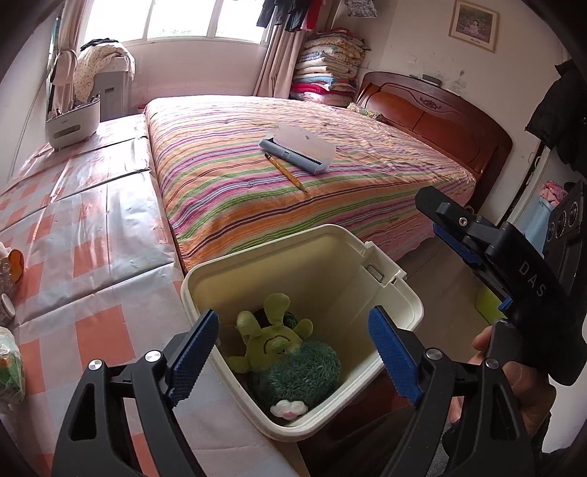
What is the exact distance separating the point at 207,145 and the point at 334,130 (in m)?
0.578

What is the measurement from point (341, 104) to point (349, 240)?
2497 millimetres

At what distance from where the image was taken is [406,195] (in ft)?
1.841

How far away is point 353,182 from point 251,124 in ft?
1.271

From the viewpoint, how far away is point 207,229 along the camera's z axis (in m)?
0.271

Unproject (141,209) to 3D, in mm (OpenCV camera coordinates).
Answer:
(-204, -53, 251)

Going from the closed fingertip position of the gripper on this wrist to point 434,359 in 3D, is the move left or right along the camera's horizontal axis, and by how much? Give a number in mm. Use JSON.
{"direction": "right", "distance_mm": 50}

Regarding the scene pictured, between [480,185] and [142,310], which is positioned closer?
[142,310]

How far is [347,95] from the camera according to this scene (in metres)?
2.088

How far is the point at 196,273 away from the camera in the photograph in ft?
0.625

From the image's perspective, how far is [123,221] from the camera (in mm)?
227

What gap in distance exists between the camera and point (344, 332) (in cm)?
31.5

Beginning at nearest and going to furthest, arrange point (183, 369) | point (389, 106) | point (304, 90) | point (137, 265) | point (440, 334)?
point (183, 369) → point (137, 265) → point (440, 334) → point (389, 106) → point (304, 90)

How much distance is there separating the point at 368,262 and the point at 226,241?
0.599ft

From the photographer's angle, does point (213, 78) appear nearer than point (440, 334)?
No

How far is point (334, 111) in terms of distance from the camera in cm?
137.2

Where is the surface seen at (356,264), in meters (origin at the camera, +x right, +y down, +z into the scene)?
(0.083, 0.020, 0.288)

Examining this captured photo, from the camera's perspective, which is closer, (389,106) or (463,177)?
(463,177)

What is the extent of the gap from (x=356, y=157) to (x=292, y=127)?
0.724 ft

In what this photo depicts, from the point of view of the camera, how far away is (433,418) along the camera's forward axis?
1.48 inches

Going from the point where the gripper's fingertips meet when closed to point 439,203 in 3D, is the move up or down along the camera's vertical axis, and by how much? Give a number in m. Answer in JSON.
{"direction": "up", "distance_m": 0.063}

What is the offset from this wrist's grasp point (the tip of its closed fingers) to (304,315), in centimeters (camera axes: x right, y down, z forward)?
(1.9, 7.2, 22.1)

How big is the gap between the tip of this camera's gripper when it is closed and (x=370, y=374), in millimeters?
95

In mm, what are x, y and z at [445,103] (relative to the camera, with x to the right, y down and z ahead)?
(1373, -1318, 1359)

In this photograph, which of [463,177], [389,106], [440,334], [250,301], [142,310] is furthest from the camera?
[389,106]

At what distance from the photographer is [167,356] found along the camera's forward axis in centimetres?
6.7

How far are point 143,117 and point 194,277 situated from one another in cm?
83.4
